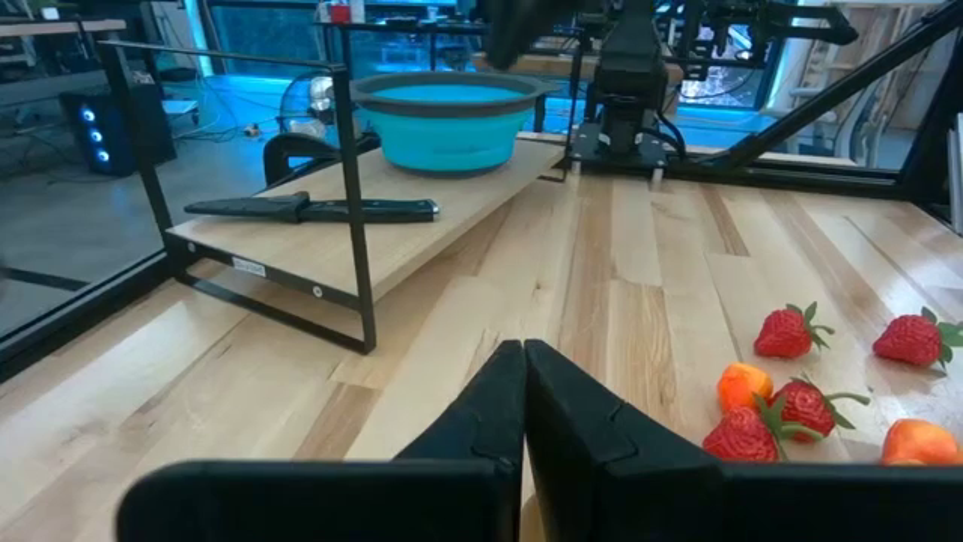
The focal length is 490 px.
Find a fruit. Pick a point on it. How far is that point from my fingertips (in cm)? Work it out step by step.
Where the fingertips would meet: at (530, 361), depth ≈ 11.0 cm
Fruit: at (787, 337), depth ≈ 32.7 cm
Forward = object depth − fingertip depth = 32.7 − 11.0 = 21.7 cm
Right of the fingertips ≈ 19.5 cm
Down from the fingertips ≈ 2.3 cm
Straight-line distance = √(forward² + right² + down²) = √(21.7² + 19.5² + 2.3²) = 29.3 cm
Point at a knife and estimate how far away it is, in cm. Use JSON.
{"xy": [292, 210], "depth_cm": 39.2}
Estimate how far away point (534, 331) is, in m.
0.36
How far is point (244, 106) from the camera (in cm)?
362.5
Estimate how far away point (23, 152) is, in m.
3.22
